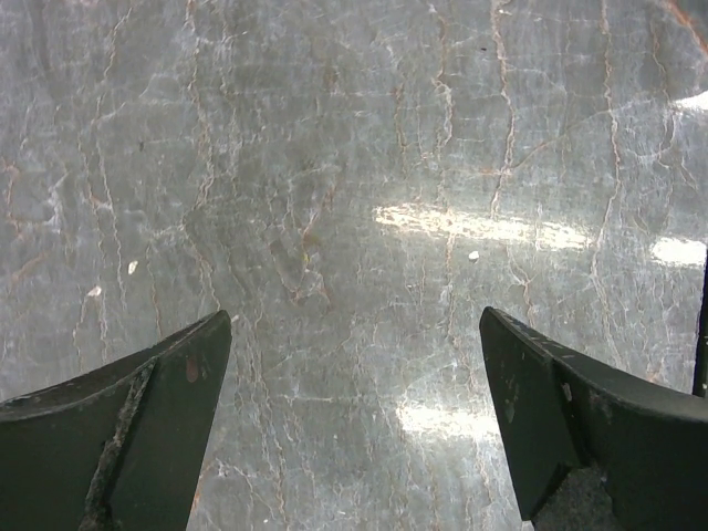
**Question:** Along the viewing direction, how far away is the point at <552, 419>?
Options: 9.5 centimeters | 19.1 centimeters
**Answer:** 9.5 centimeters

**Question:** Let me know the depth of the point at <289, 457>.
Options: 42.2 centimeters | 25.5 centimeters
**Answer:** 25.5 centimeters

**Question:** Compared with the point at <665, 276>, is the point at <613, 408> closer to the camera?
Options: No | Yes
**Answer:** Yes

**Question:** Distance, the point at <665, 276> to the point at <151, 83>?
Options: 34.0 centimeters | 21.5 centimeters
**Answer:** 34.0 centimeters

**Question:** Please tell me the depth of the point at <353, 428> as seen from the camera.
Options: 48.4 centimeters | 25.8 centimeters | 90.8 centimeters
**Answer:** 25.8 centimeters

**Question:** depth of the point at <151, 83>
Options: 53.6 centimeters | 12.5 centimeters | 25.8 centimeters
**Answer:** 25.8 centimeters

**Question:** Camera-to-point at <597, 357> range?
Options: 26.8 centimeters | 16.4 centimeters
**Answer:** 26.8 centimeters

